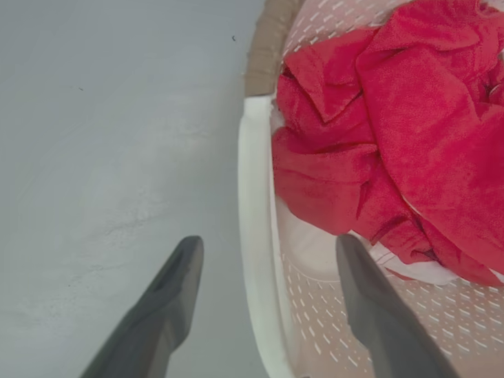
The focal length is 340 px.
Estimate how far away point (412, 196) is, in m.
0.253
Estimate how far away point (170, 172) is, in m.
0.268
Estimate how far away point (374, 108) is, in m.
0.243
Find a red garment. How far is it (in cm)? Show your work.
Pixel: (431, 147)
Edge pixels: (384, 25), (494, 284)
Span in pixels = √((494 − 384)² + (284 − 25)²) = 281 px
Physical span ≈ 21.7 cm
Depth = focal length × physical span ÷ span in pixels = 340 × 21.7 ÷ 281 = 26.3 cm
